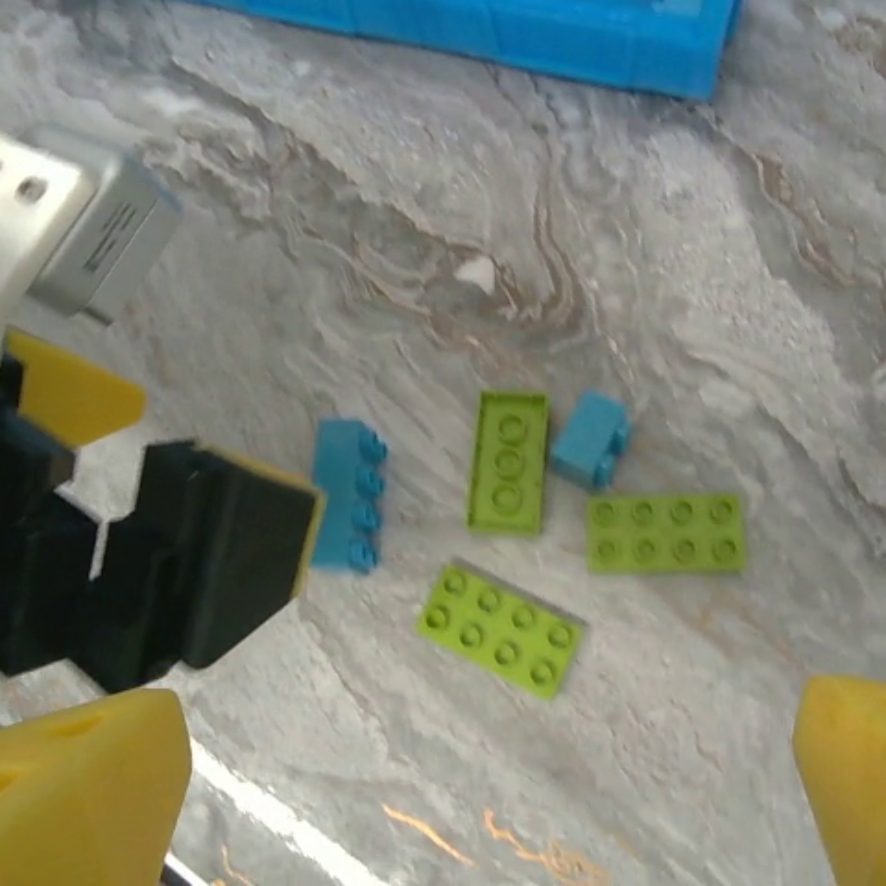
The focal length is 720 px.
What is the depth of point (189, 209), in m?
0.398
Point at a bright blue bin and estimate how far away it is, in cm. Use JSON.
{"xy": [661, 47], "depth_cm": 32.6}
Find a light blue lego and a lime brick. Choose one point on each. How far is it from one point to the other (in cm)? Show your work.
Light blue lego: at (351, 451), depth ≈ 30.6 cm
Lime brick: at (473, 617), depth ≈ 29.9 cm
Difference in the image plane ≈ 8.6 cm
Depth difference = 30.6 − 29.9 = 0.7 cm
Straight-line distance = √(difference in the image plane² + depth difference²) = √(8.6² + 0.7²) = 8.6 cm
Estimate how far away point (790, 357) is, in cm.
32.5
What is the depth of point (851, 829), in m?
0.081
